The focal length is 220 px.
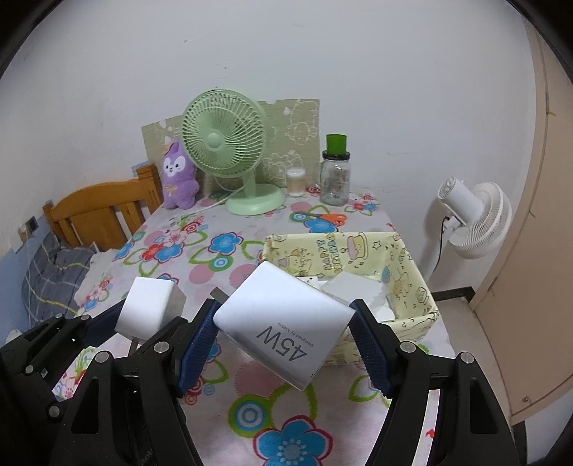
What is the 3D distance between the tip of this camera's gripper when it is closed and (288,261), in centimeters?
19.6

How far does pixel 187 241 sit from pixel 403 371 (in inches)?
20.19

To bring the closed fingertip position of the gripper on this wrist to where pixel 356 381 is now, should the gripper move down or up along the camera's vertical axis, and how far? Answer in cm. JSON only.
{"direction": "down", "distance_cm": 13.1}

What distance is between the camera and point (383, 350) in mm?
72

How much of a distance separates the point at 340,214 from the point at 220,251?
0.301 m

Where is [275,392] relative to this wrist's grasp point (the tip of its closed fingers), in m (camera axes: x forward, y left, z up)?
(0.093, 0.013, -0.140)

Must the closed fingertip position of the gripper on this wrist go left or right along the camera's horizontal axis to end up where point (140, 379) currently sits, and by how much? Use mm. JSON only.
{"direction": "left", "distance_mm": 50}

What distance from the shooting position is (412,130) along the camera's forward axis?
55.3cm

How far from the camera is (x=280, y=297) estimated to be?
0.340 ft

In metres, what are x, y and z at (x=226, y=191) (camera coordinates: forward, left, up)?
(0.700, 0.192, 0.177)

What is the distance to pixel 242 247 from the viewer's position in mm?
457

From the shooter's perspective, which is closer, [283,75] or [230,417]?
[230,417]

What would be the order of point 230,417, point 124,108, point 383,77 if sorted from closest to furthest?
point 230,417, point 383,77, point 124,108

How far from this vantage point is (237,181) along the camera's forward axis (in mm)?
692

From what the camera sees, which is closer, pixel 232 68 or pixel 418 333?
pixel 418 333

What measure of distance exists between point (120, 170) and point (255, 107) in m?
0.641

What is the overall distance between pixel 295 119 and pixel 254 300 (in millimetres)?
615

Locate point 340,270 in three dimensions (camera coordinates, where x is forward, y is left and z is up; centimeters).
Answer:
(33.2, -8.6, -3.9)

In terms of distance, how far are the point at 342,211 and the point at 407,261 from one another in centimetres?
31.5

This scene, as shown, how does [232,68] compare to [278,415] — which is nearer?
[278,415]

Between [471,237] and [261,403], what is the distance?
2.332 ft

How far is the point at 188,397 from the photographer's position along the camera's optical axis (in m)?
0.212

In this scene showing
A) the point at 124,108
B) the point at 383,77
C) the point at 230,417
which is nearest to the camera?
the point at 230,417

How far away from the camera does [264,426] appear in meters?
0.187

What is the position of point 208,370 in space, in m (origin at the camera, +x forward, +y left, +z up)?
(0.246, 0.102, -0.166)

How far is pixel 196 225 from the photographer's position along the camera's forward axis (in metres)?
0.544

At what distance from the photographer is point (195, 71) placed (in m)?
0.466
